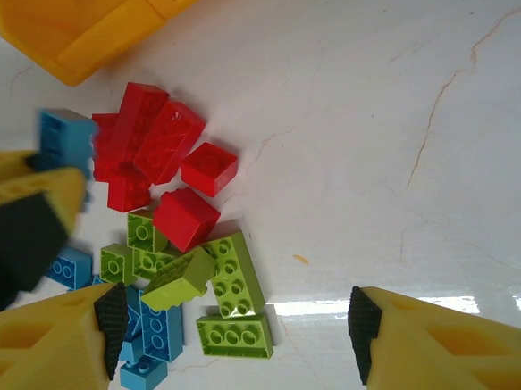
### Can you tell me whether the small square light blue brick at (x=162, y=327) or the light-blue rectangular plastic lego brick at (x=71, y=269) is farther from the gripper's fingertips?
light-blue rectangular plastic lego brick

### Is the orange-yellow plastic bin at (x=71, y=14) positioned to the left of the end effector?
Yes.

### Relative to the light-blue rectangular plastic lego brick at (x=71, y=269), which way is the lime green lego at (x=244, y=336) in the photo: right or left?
right

